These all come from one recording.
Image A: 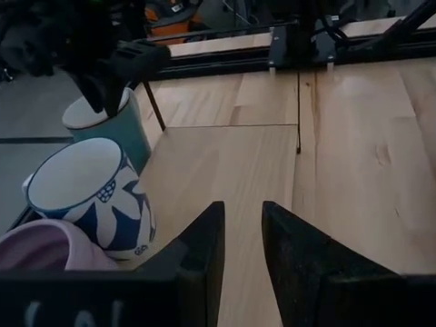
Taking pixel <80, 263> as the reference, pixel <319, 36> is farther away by 40 cm.
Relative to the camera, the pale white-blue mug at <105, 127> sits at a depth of 36 cm.
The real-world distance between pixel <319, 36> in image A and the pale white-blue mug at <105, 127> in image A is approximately 46 cm.
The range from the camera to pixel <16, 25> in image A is 24 cm.
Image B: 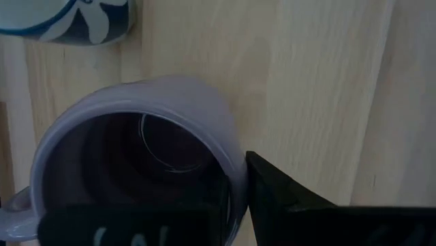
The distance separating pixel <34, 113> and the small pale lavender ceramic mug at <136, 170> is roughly 14 cm.
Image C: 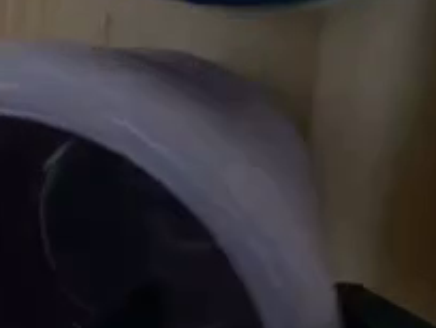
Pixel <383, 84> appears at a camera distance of 15 cm.
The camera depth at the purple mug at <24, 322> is 14 cm.
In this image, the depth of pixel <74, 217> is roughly 15 cm.
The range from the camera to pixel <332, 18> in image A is 56 cm.
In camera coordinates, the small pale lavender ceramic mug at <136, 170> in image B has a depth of 13 cm.
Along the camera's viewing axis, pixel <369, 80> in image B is 18 cm out.
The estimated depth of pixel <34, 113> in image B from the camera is 20 cm.
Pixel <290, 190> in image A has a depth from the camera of 31 cm.
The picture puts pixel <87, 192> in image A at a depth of 22 cm.
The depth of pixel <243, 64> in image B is 17 cm.
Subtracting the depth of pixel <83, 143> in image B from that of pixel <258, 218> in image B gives -2 cm.
